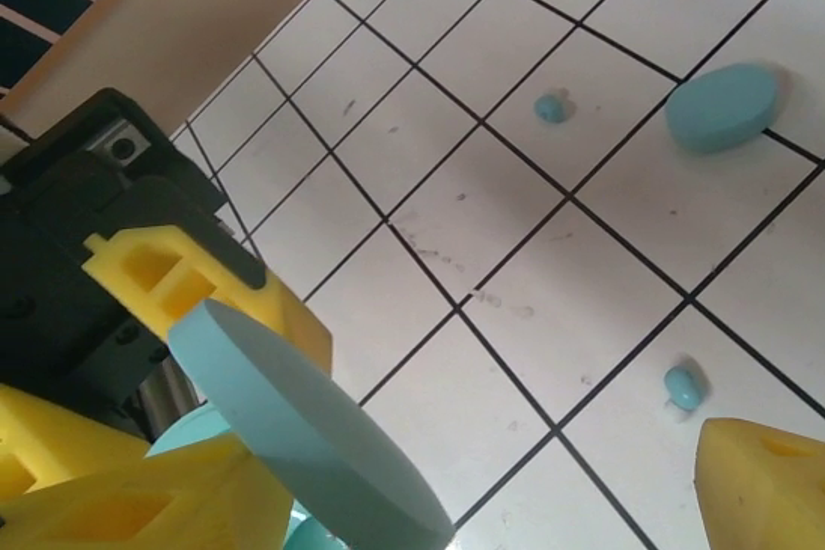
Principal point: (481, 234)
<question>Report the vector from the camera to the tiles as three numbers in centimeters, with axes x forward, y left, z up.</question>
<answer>39.9, -4.8, 8.5</answer>
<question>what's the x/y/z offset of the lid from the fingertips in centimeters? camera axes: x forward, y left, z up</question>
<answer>-2.0, 2.4, 0.8</answer>
